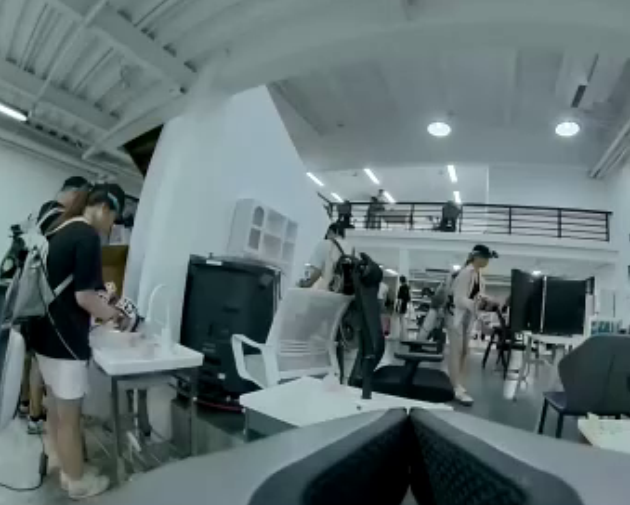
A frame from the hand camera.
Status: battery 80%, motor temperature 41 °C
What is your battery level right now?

My battery is at 80%.

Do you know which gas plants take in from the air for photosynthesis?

Carbon dioxide.

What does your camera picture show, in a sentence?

It shows a wide view of a bright, open workspace with people, chairs, white tables and a balcony with a dark railing.

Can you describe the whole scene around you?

I'm in a large white indoor space with a high ceiling, a railed upper level and several people standing about. On the left, a person in a dark top and white shorts stands at a small white sink, and a white mesh-backed chair is near the middle. Further right, another person wearing headgear stands near dark panels, with a dark chair closer to me.

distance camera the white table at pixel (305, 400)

1.05 m

